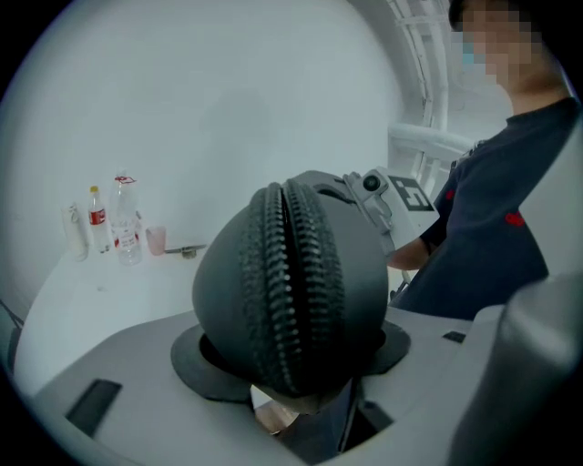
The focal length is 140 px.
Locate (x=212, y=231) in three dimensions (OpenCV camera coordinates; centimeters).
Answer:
(-36.1, -0.4, 57.1)

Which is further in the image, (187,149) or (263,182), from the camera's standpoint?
(263,182)

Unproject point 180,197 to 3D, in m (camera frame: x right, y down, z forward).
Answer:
(-0.423, -0.132, 0.429)

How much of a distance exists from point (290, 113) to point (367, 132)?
2.478 ft

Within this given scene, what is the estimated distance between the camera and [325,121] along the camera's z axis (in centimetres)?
63.2

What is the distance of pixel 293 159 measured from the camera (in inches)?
25.33

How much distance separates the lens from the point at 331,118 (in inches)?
25.24

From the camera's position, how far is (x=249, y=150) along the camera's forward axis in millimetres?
503

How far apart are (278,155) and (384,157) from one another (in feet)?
4.324

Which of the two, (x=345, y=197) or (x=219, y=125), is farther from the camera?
(x=219, y=125)

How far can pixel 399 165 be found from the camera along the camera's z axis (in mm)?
1423

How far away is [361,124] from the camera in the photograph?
794 millimetres

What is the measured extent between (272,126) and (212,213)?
454mm

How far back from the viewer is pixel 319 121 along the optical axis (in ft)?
2.005

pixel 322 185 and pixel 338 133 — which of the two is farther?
pixel 338 133

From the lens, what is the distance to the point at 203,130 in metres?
0.370

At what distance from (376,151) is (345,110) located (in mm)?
609
